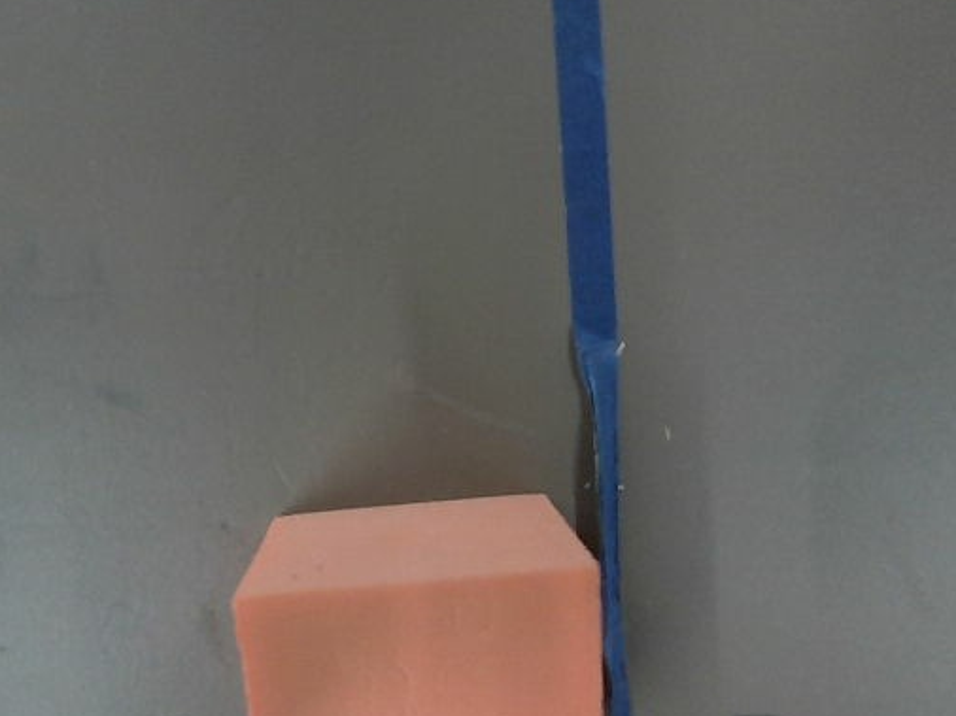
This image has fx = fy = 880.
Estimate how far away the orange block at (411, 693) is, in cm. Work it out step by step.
True size ≈ 5.9 cm
Opposite edges: (247, 702), (602, 684)
Apparent size = √((602 − 247)² + (702 − 684)²) = 355 px
Depth = focal length × true size ÷ apparent size = 880 × 5.9 ÷ 355 = 14.6 cm
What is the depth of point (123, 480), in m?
0.20
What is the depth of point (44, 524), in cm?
20.3
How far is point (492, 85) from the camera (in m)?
0.19
